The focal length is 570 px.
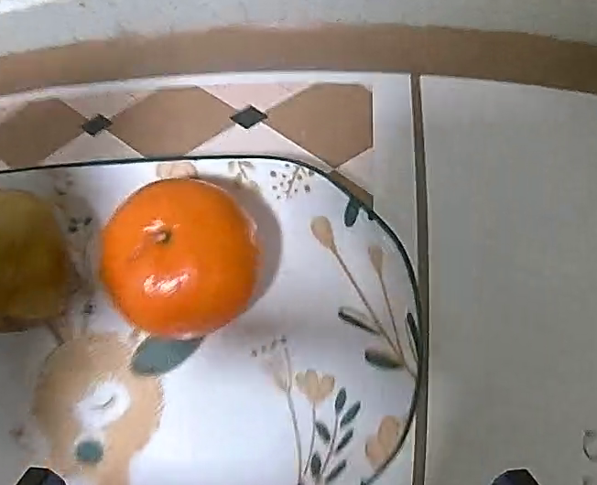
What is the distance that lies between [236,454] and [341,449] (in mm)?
42

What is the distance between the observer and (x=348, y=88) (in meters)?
0.283

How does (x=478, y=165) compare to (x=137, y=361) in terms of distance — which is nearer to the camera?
(x=137, y=361)

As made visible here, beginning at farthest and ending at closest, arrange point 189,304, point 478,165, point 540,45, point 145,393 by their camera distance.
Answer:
point 540,45, point 478,165, point 145,393, point 189,304

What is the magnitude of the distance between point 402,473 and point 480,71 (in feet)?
0.671

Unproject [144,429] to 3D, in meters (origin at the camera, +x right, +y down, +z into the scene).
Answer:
(-0.064, 0.077, 0.219)

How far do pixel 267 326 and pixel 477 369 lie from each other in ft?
0.297

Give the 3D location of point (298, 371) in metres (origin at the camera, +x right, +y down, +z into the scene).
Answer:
(0.000, 0.052, 0.224)

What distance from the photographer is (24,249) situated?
200 millimetres

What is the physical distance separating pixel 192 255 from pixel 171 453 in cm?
8.3

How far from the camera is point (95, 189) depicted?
24.8 cm

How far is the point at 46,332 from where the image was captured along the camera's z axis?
23.9 cm

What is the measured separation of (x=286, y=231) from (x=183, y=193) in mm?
53

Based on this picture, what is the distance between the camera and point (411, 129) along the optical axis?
10.71 inches

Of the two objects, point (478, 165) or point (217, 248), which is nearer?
point (217, 248)

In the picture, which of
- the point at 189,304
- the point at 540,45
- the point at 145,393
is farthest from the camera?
the point at 540,45

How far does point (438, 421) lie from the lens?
0.722ft

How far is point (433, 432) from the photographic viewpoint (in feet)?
0.717

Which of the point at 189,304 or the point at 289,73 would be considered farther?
the point at 289,73

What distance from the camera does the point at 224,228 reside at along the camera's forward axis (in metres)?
0.203

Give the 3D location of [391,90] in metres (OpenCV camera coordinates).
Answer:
(0.047, -0.079, 0.281)

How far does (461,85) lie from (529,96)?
1.48 inches

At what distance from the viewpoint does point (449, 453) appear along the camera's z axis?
0.215 m
